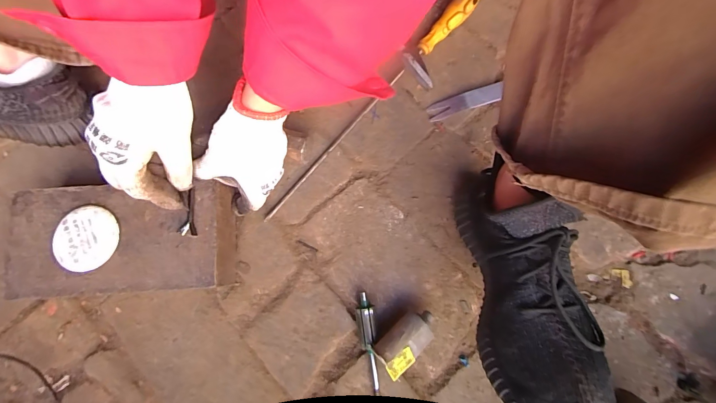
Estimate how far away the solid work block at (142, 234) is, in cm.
39.3
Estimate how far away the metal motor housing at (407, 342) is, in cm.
38.0
